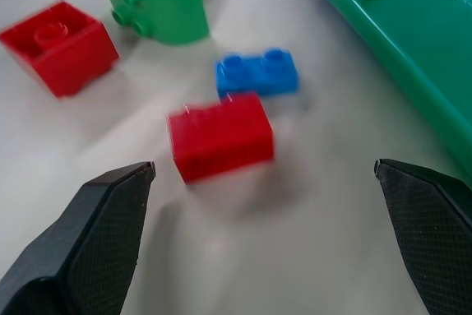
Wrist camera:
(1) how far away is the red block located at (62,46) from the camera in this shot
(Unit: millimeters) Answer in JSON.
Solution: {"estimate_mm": 124}
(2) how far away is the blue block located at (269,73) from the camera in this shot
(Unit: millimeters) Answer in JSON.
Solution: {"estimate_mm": 128}
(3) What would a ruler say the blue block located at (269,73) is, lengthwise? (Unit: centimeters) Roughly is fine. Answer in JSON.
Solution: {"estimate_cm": 3}
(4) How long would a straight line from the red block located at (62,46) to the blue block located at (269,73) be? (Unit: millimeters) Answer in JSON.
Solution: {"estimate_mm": 80}
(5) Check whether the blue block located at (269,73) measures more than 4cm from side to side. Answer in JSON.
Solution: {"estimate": false}
